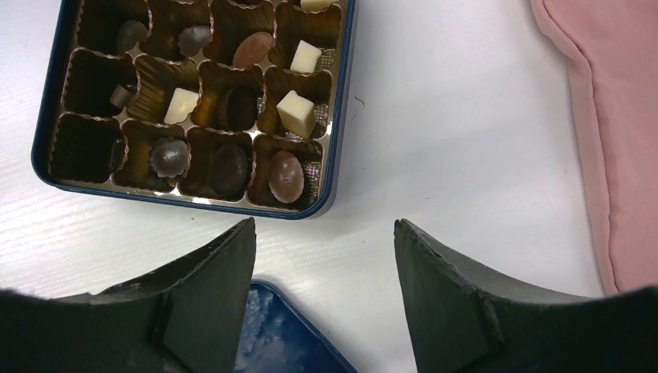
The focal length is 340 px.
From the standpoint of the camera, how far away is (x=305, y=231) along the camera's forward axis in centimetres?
24.3

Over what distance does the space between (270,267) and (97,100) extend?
0.548 feet

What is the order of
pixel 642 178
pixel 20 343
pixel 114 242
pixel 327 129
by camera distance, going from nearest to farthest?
pixel 20 343 → pixel 327 129 → pixel 642 178 → pixel 114 242

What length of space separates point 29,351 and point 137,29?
0.262 m

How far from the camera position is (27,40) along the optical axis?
0.899 ft

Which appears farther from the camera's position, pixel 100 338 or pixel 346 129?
pixel 346 129

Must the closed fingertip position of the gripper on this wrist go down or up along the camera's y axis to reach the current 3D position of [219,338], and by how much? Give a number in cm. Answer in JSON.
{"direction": "down", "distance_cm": 2.7}

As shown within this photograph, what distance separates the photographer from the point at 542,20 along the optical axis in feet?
0.746

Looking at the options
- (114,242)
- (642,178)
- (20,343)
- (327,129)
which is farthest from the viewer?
(114,242)

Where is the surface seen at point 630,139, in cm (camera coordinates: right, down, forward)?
(19.5, -3.1, 21.4)

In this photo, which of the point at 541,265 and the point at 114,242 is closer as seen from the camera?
the point at 541,265

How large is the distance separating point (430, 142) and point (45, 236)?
0.987ft

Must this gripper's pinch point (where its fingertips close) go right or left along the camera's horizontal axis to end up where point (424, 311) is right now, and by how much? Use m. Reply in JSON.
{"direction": "right", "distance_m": 0.031}

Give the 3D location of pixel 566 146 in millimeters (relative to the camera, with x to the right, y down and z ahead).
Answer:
(169, -29, 235)

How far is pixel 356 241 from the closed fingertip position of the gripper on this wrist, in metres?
0.095

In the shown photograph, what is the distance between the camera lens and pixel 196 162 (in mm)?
215

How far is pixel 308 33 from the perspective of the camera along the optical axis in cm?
23.0

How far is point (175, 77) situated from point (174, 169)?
0.210ft

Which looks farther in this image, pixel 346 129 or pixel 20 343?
pixel 346 129

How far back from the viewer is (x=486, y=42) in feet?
0.808

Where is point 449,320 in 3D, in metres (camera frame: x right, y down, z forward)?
(0.030, 0.032, 0.082)

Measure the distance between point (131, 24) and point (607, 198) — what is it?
0.347 meters

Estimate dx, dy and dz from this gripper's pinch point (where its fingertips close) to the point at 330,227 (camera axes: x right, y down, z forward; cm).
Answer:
(0.4, 1.2, 9.2)

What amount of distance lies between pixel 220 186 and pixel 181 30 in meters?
0.118

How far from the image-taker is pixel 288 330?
23.3cm

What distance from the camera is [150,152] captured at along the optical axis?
23.2cm

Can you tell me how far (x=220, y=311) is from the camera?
9.8cm
